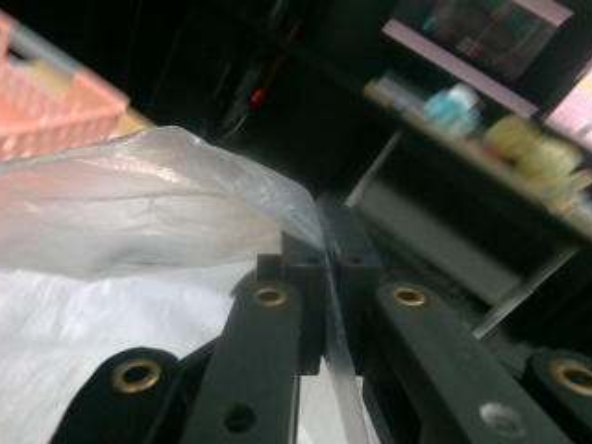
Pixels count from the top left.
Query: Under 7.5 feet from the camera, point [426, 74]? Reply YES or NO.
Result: YES
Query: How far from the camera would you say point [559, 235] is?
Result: 3.3 feet
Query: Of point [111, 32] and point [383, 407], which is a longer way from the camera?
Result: point [111, 32]
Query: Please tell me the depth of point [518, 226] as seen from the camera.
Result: 5.0 feet
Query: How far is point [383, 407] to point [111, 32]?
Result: 5.1 feet
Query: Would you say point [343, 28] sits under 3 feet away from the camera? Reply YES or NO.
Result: NO
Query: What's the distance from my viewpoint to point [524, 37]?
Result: 4.3 feet
